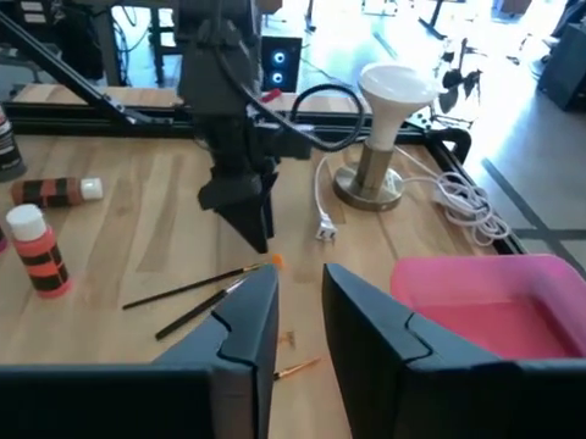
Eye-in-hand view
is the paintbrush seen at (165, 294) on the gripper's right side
no

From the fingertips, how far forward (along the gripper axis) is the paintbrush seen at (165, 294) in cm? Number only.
26.1

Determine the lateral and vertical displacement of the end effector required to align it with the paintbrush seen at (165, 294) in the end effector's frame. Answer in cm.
left by 12.0 and down by 16.6

